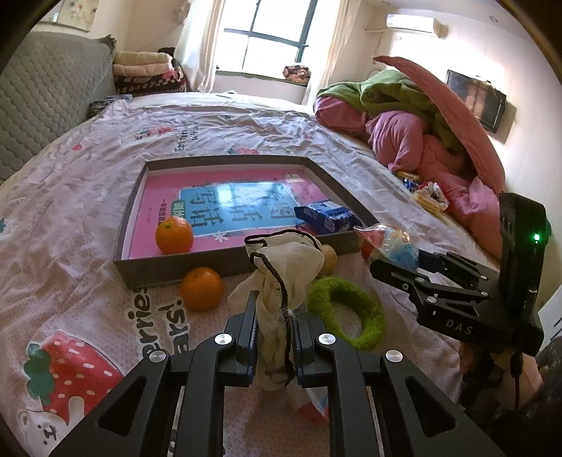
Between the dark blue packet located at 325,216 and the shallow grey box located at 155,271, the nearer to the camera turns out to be the shallow grey box.
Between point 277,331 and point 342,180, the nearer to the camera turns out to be point 277,331.
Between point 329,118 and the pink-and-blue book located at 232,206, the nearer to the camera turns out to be the pink-and-blue book located at 232,206.
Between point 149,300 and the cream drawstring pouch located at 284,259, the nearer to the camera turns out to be the cream drawstring pouch located at 284,259.
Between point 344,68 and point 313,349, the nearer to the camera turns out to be point 313,349.
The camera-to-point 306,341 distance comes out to 0.077 meters.
